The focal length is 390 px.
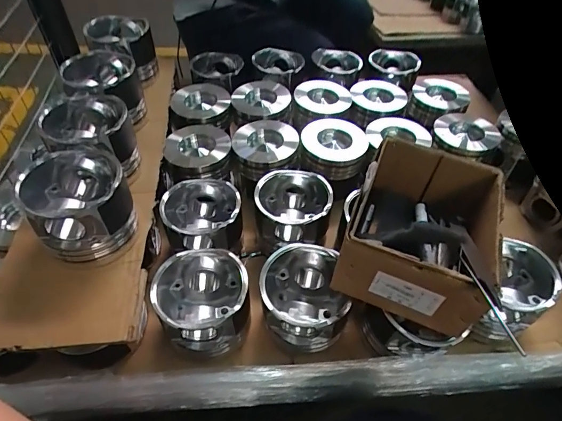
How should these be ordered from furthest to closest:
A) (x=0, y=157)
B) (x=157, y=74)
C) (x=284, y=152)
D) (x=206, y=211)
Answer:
(x=0, y=157)
(x=157, y=74)
(x=284, y=152)
(x=206, y=211)

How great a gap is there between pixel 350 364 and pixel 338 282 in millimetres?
98

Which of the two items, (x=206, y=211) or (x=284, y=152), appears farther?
(x=284, y=152)

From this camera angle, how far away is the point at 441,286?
37.2 cm

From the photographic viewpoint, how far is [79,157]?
469 millimetres

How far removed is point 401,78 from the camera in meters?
0.856

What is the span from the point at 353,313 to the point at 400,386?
0.328ft

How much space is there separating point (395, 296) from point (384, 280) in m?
0.026

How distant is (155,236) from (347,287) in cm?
32.8

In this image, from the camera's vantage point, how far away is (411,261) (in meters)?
0.371

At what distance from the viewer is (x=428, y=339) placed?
17.02 inches

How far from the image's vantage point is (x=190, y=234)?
531mm

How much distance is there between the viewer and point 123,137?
0.530 meters

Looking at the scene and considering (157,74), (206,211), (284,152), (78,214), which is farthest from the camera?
(157,74)

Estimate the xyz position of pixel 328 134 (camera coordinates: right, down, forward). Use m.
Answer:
(0.082, -0.132, 0.678)

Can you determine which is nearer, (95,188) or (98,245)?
(98,245)

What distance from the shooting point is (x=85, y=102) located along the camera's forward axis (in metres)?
0.547

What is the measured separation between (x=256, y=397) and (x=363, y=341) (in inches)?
6.50

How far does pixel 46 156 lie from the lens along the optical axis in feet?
1.522

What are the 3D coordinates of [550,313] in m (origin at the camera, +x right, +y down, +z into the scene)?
(0.382, 0.146, 0.552)

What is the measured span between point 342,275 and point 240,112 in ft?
1.429

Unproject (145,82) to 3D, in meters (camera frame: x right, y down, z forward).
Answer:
(-0.257, -0.242, 0.738)
